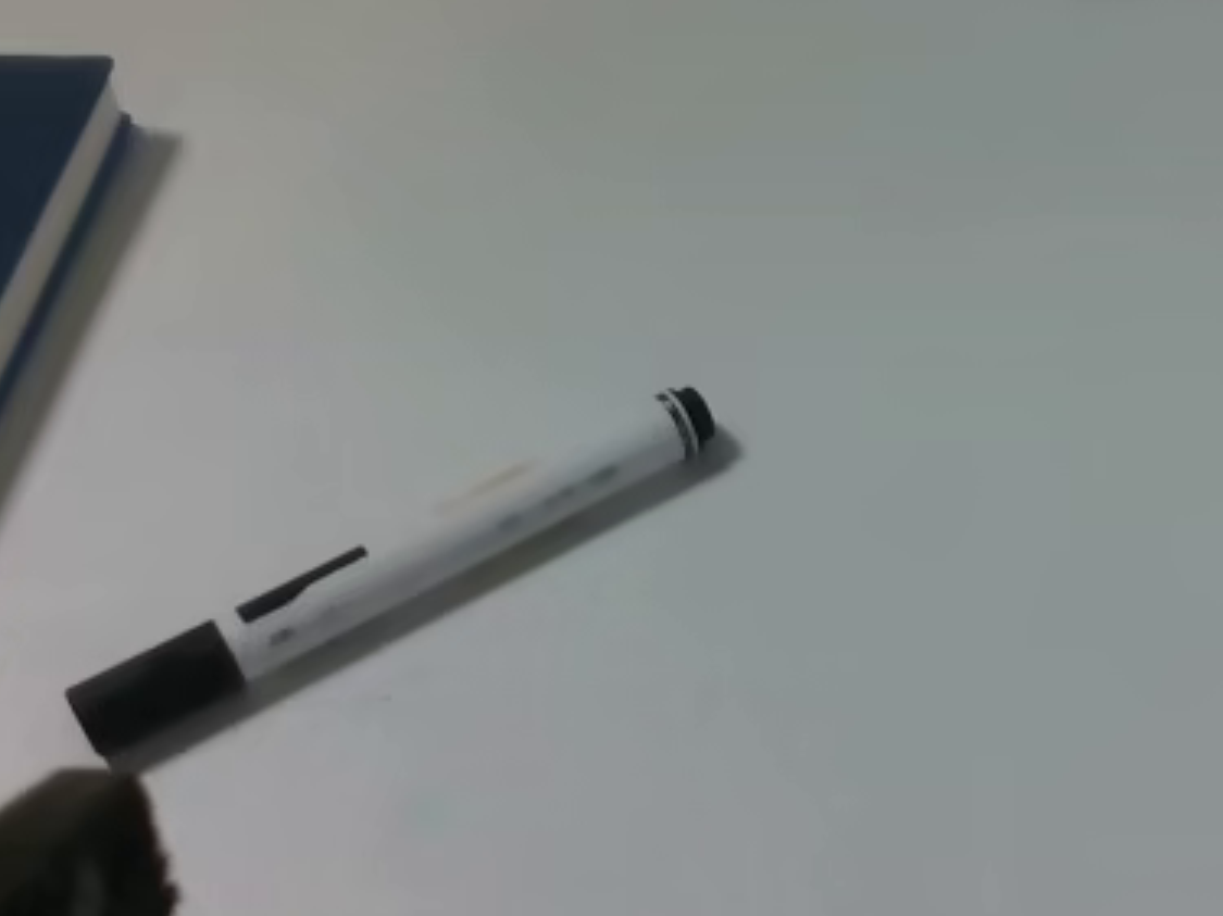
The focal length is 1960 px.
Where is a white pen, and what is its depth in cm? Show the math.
Position in the image: (125, 705)
Endpoints: (82, 726), (709, 413)
Span in the image = sqrt((709 - 82)^2 + (726 - 413)^2) = 701 px
Physical span ≈ 14.3 cm
Depth = focal length * physical span / span in the image = 1960 * 14.3 / 701 = 40.0 cm
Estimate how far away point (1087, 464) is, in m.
0.44
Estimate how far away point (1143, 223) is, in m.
0.49
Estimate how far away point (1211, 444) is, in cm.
44.5
